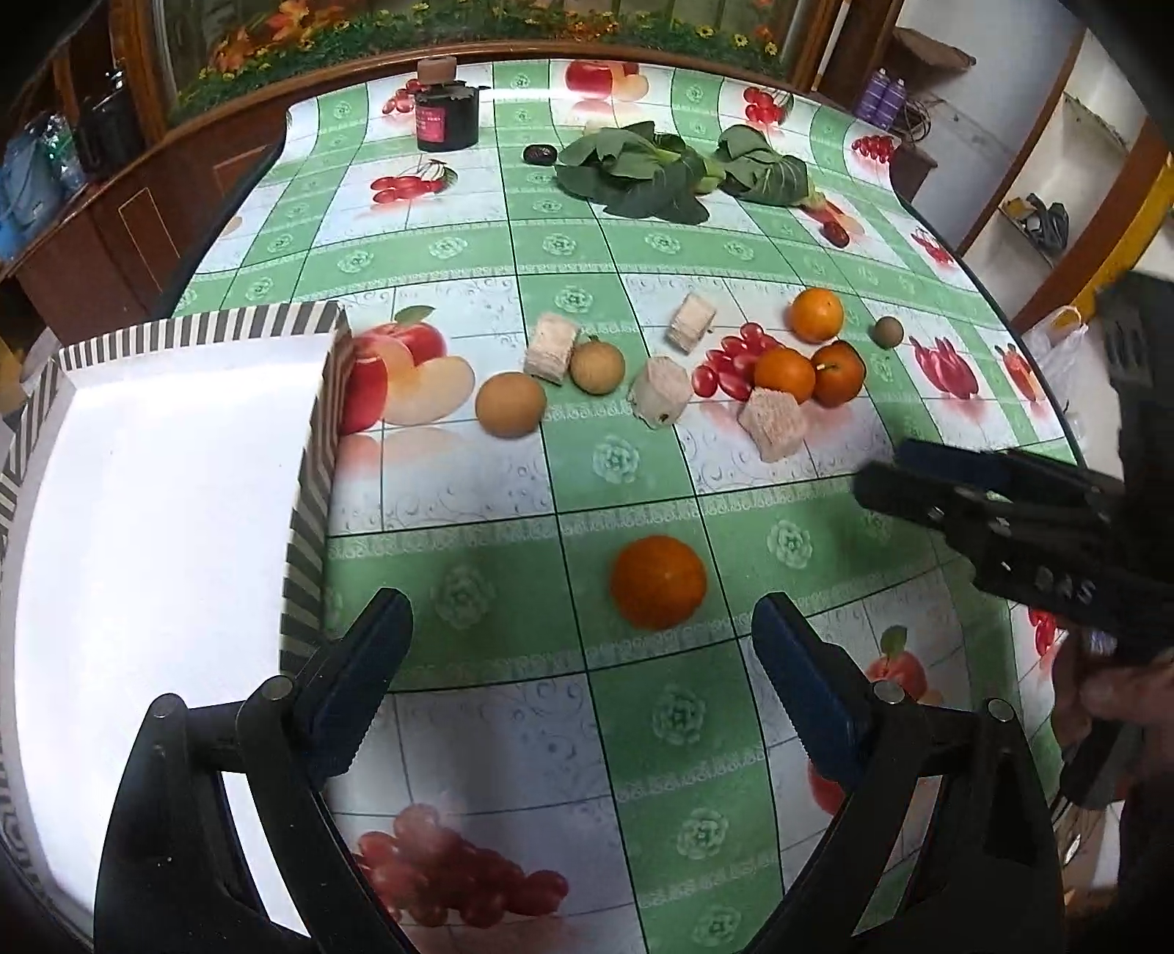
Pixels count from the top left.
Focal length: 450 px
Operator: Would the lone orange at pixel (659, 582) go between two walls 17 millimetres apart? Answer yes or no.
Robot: No
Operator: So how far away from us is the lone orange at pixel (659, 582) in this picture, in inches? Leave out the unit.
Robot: 5.5
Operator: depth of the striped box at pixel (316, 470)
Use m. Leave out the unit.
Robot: 0.144
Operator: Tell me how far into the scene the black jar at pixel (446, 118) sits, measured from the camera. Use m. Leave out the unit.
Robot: 0.279
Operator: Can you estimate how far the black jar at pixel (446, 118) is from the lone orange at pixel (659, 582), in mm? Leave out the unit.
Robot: 390
